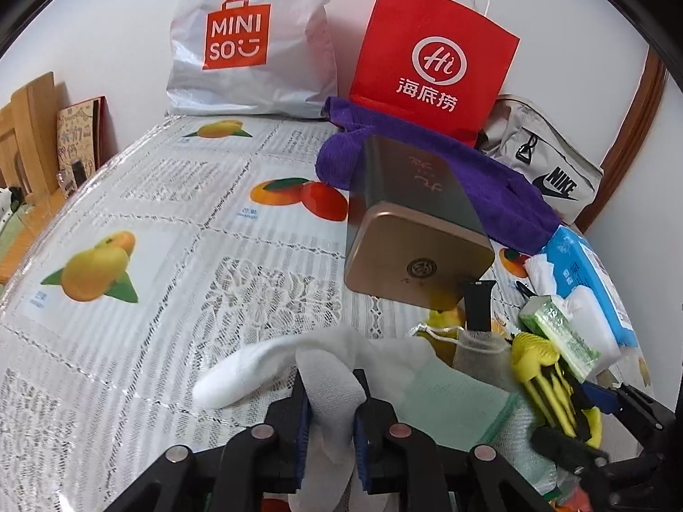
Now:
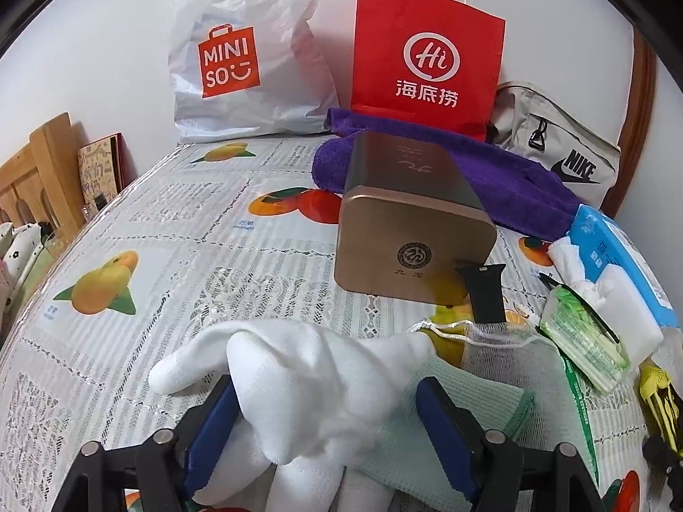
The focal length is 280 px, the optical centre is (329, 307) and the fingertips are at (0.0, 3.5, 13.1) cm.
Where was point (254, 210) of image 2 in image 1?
[257, 198]
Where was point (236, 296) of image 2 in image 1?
[247, 289]
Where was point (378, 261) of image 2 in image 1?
[389, 270]
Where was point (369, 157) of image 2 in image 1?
[387, 167]
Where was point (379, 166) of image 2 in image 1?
[395, 180]
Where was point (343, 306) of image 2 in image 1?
[350, 306]
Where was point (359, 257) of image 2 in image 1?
[372, 266]
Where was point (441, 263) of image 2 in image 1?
[442, 276]
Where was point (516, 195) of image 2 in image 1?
[503, 211]
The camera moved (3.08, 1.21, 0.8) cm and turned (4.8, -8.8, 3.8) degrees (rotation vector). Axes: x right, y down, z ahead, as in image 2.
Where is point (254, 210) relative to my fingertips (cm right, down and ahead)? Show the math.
In image 1: (257, 198)
Lens distortion: small
Corrected for the turn = (257, 198) rotated by (-4.8, 8.8, -3.8) degrees = (297, 230)
Shift in x = 297 - 254 = 43 px
Pixels from centre = 297 - 329 = -32 px
Depth = (focal length * move right - pixels from centre * move ahead) / shift = (280 * 3.08 - (-32) * 0.8) / 43 = (862.4 - (-25.6)) / 43 = 888 / 43 = 20.7 cm
Right of the camera: about -5.9 cm
Down from the camera: about -7.7 cm
From the fingertips = (right, down, depth) - fingertips = (-5.9, -7.7, 20.7) - (0.0, 3.5, 13.1) = (-5.9, -11.2, 7.6) cm
Is that point where the fingertips would close? no
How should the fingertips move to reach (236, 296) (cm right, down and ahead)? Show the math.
In image 1: (247, 289)
Lens distortion: small
Corrected for the turn = (247, 289) rotated by (-4.8, 8.8, -3.8) degrees = (292, 317)
Shift in x = 292 - 236 = 56 px
Pixels from centre = 292 - 329 = -37 px
Depth = (focal length * move right - pixels from centre * move ahead) / shift = (280 * 3.08 - (-37) * 0.8) / 56 = (862.4 - (-29.6)) / 56 = 892 / 56 = 15.9 cm
Right of the camera: about -5.5 cm
Down from the camera: about -0.7 cm
From the fingertips = (right, down, depth) - fingertips = (-5.5, -0.7, 15.9) - (0.0, 3.5, 13.1) = (-5.5, -4.2, 2.8) cm
Is that point where the fingertips would close? no
